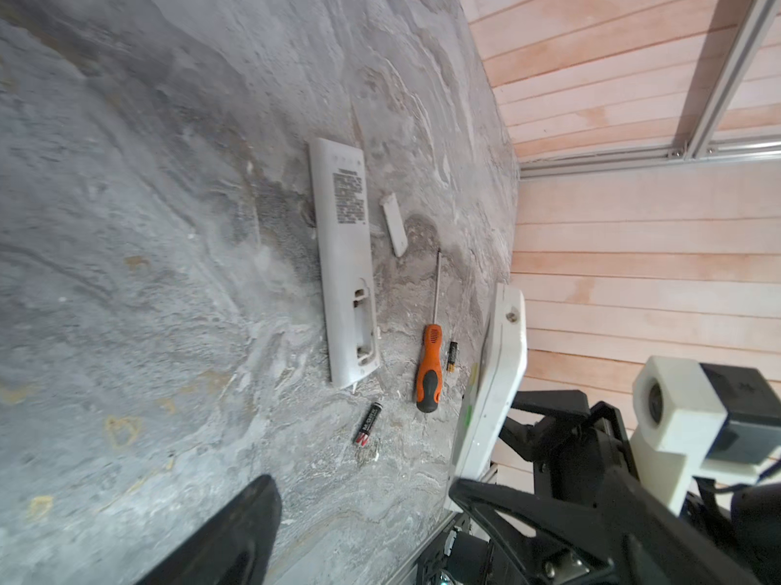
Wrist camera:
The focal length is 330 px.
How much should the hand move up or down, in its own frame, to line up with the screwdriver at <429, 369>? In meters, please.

0.164 meters down

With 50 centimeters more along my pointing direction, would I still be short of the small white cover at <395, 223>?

no

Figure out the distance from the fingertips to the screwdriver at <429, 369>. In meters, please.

roughly 0.313 meters

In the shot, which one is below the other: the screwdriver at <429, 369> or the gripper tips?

the gripper tips

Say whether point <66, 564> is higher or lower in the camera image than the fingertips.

lower

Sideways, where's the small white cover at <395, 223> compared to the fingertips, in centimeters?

4.0 centimeters to the left

